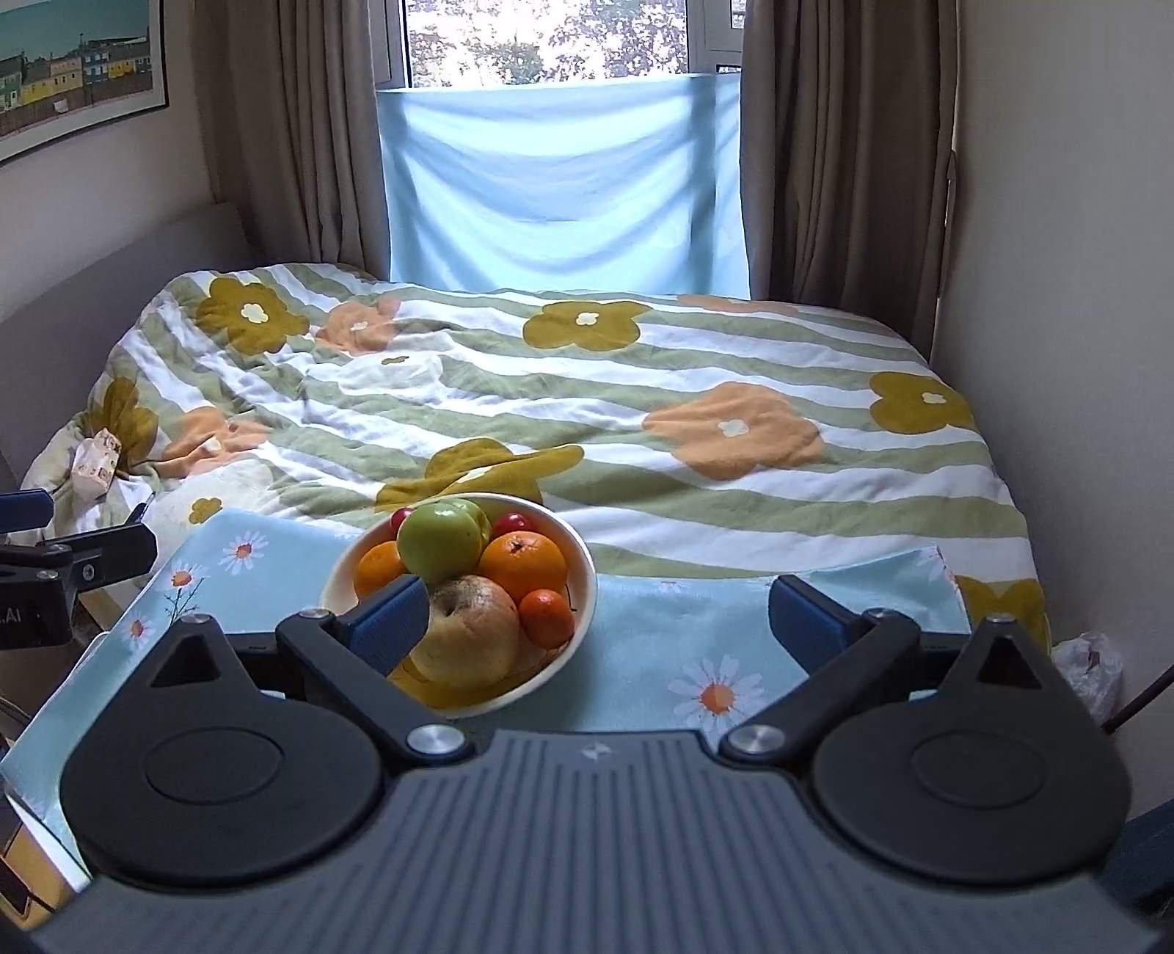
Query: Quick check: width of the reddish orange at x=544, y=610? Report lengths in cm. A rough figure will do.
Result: Maybe 3 cm.
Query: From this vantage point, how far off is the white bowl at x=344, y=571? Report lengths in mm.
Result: About 383 mm.
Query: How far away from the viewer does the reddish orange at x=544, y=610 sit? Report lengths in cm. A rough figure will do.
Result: Somewhere near 33 cm.
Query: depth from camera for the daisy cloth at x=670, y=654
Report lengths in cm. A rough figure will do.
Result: About 35 cm.
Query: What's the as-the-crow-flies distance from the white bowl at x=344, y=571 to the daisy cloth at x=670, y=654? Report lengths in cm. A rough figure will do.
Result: Around 25 cm.
